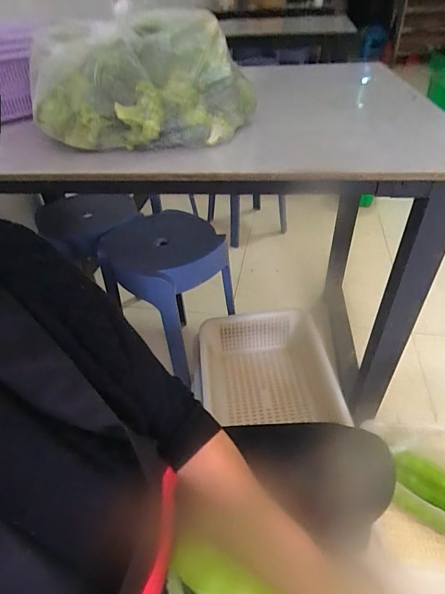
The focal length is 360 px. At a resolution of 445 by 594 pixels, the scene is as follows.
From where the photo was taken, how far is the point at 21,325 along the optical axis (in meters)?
0.20

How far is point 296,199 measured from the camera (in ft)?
5.11

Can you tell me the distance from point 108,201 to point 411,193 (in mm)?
740

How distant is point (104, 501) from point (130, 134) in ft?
1.38

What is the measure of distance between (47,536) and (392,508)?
0.80 metres

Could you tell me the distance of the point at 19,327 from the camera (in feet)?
0.67

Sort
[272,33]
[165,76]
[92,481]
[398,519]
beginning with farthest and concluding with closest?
[272,33] > [398,519] > [165,76] > [92,481]

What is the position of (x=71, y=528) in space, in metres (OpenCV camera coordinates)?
(-0.088, 0.135, 0.212)

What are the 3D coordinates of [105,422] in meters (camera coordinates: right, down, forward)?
(-0.071, 0.076, 0.222)

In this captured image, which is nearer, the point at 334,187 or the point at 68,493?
the point at 68,493

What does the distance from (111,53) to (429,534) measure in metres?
1.01

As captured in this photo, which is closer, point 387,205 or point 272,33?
point 387,205

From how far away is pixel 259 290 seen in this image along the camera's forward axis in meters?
1.53

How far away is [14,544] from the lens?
0.637ft

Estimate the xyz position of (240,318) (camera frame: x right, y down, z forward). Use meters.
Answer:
(0.049, 0.057, 0.969)

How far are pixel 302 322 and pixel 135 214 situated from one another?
0.52 m

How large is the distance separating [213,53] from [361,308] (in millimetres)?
1235

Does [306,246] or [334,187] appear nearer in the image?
[334,187]

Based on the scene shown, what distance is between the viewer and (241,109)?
20.81 inches

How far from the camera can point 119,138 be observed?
0.47 meters

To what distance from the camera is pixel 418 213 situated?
502 millimetres

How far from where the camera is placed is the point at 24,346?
0.670ft

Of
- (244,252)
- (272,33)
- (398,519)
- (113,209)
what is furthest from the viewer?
(272,33)
